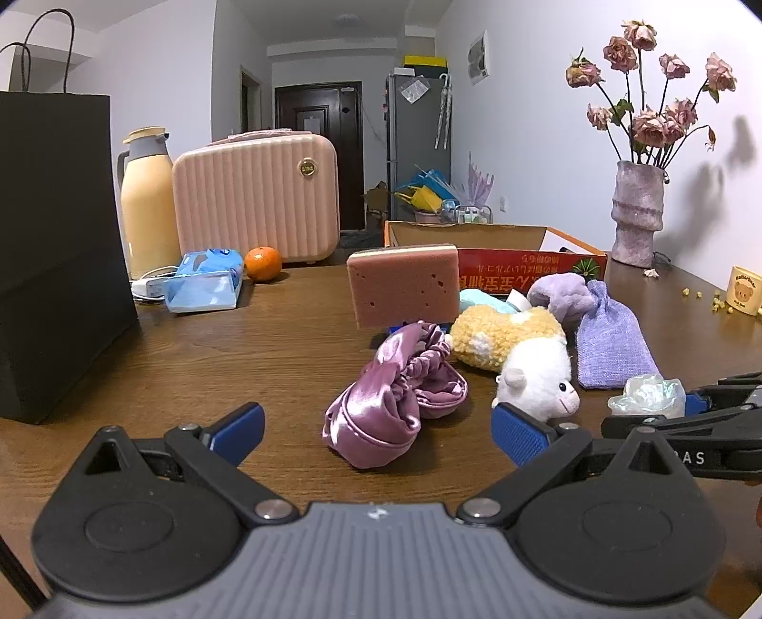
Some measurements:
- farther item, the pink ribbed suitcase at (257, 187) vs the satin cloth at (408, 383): the pink ribbed suitcase
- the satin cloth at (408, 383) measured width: 5.1 centimetres
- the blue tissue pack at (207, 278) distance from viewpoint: 43.1 centimetres
